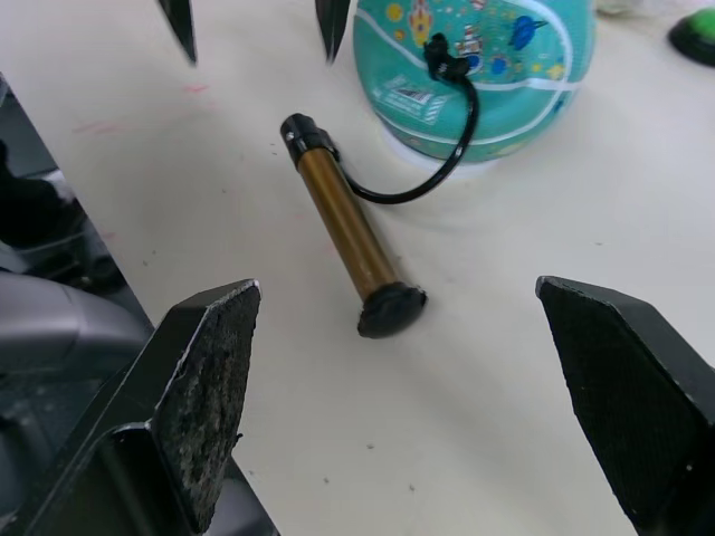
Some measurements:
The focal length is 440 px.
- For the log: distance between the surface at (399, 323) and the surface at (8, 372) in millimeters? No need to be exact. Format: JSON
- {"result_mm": 392}
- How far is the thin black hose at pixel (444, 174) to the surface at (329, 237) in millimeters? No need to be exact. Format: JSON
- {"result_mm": 93}
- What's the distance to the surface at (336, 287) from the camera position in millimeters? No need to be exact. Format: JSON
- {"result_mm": 299}
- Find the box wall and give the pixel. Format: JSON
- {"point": null}
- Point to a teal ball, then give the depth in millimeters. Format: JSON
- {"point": [479, 67], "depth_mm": 290}
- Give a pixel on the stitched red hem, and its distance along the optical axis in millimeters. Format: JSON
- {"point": null, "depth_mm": null}
